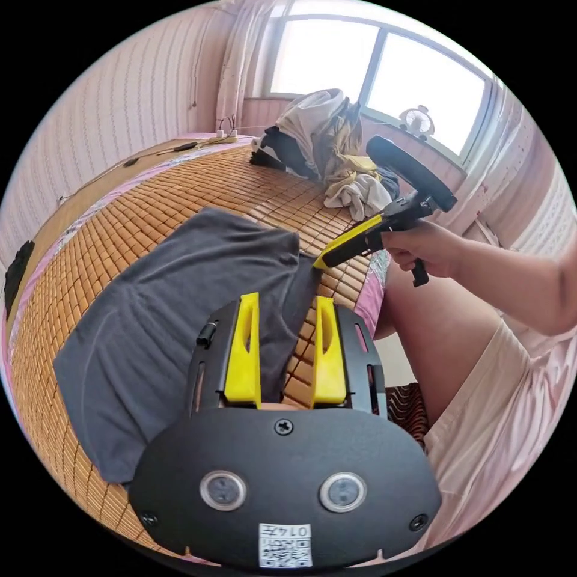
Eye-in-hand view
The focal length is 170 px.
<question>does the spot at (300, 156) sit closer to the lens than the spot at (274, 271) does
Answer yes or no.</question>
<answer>no</answer>
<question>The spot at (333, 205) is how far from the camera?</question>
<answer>Close to 41.0 cm.</answer>
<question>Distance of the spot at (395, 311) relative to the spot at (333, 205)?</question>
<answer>They're about 31.0 cm apart.</answer>
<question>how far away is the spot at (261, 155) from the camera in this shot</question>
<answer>Estimated at 50.9 cm.</answer>
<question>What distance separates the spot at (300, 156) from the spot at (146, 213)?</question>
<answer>49.8 cm or so.</answer>
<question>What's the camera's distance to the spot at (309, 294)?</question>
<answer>The spot at (309, 294) sits about 24.9 cm away.</answer>
